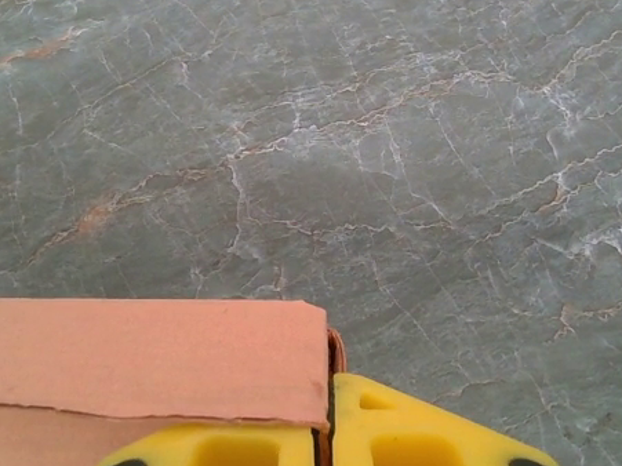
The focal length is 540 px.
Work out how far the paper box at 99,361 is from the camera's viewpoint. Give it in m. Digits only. 0.094
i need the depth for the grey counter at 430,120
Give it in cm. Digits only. 23.7
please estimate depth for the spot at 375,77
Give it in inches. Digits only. 9.7
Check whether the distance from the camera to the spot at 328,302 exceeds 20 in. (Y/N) N
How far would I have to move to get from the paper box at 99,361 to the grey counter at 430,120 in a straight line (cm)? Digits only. 18.3
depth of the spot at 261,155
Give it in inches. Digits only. 9.3
